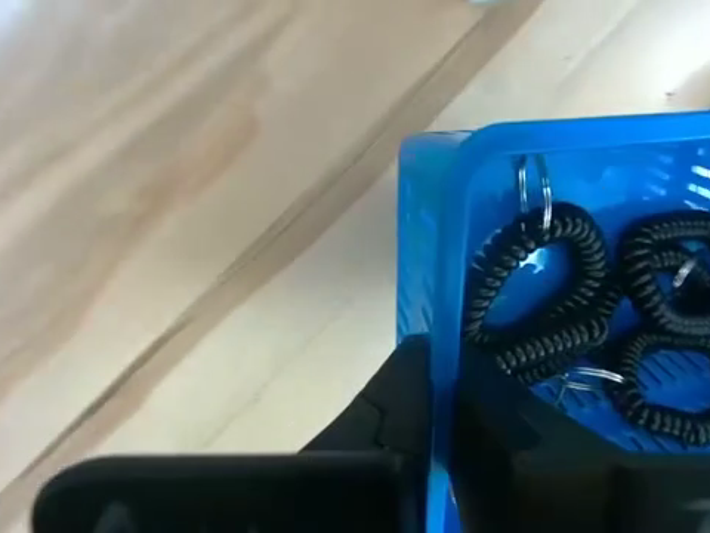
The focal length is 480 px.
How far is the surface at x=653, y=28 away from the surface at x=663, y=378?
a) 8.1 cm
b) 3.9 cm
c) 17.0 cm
c)
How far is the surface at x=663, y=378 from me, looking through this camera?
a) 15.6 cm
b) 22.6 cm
a)
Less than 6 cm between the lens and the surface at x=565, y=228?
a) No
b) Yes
a)
